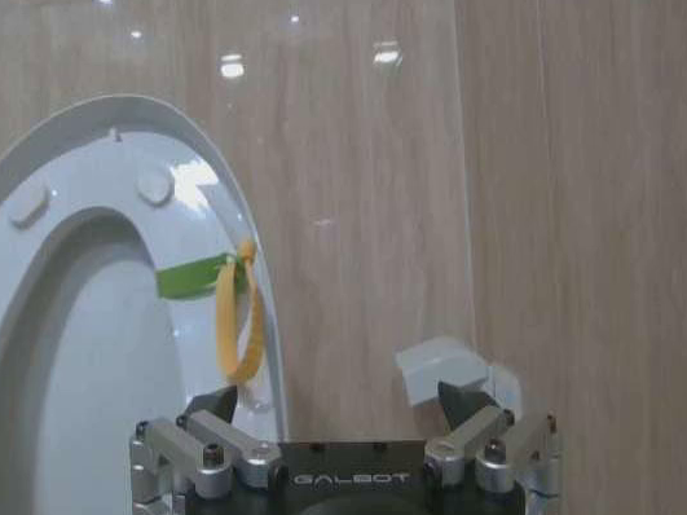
0.3 m: is pixel (391, 331) farther than that from the camera? Return a boolean. -> True
Seen from the camera, which is farther off, pixel (425, 216) or pixel (14, 325)? -> pixel (425, 216)
What's the depth to pixel (44, 287)? I need it in metres. Just the number. -> 0.405
What is the distance between the camera and pixel (673, 249)? I need it in metres. Just the number. -> 0.340
Pick the nearer of pixel (218, 470) and pixel (474, 317). -> pixel (218, 470)
How far does pixel (391, 331) sit from pixel (44, 287)? I need it in metres. Just the number. -> 0.498
Can you estimate how far pixel (673, 249) is from pixel (474, 317)? I need it in metres. Just the number. -> 0.389
